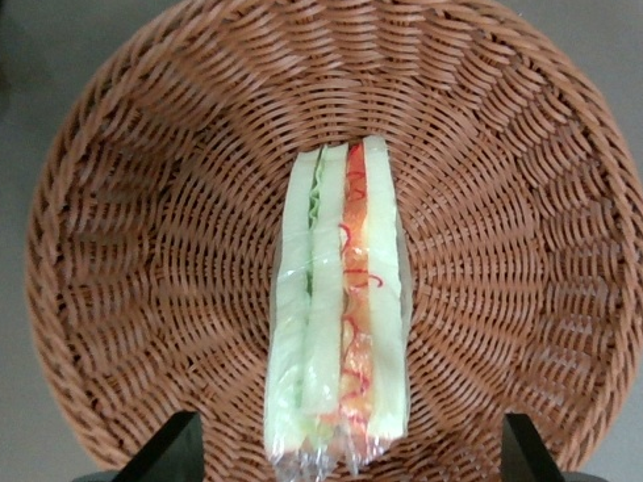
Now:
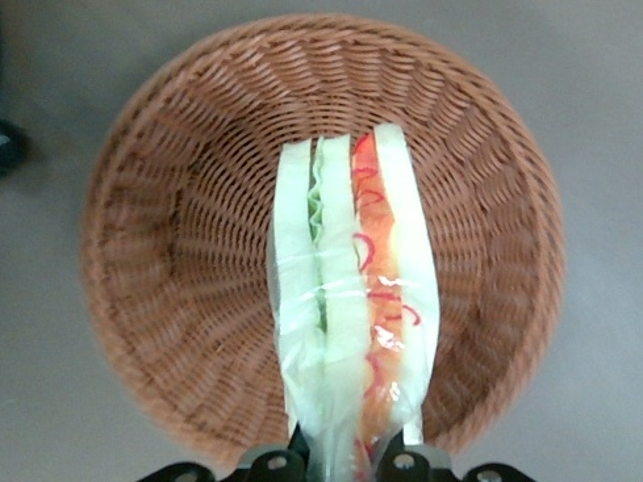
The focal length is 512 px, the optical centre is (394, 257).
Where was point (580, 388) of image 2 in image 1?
[614, 477]
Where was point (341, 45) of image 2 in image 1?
[424, 16]
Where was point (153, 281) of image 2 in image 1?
[120, 270]
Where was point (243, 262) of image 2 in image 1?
[243, 264]
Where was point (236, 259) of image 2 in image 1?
[234, 259]
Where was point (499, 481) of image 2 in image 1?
on the gripper
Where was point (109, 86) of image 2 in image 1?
[110, 13]
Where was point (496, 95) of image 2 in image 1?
[604, 114]
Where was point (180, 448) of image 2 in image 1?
out of view
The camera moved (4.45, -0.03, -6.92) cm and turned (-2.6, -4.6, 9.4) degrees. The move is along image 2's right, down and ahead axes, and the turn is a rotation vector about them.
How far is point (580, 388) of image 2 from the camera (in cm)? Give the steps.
In image 1: (614, 477)
Lens distortion: small
Corrected for the turn = (614, 477) rotated by (2.6, 4.6, -9.4) degrees = (693, 416)
Parallax in x = 693 - 580 = 113 px
Pixels from centre = 693 - 394 = 299 px
Depth = (focal length * move right - pixels from centre * move ahead) / parallax = (512 * 4.45 - 299 * (-6.92)) / 113 = (2278.4 - (-2069.08)) / 113 = 4347.48 / 113 = 38.5 cm
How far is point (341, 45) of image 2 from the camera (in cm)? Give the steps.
In image 1: (424, 16)
Lens distortion: small
Corrected for the turn = (424, 16) rotated by (2.6, 4.6, -9.4) degrees = (424, -19)
Parallax in x = 424 - 341 = 83 px
Pixels from centre = 424 - 394 = 30 px
Depth = (focal length * move right - pixels from centre * move ahead) / parallax = (512 * 4.45 - 30 * (-6.92)) / 83 = (2278.4 - (-207.6)) / 83 = 2486 / 83 = 30.0 cm
